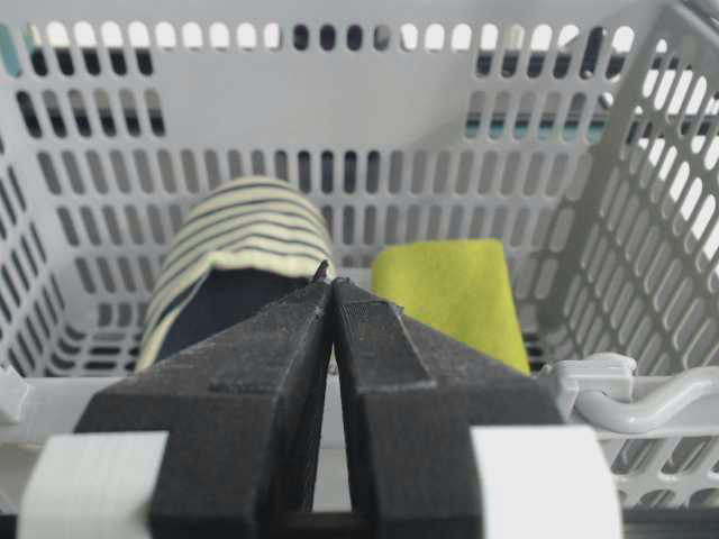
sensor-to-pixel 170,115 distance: 17.7 inches
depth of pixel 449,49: 16.8 inches
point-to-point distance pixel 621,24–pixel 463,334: 7.9 inches
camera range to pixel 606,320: 18.4 inches
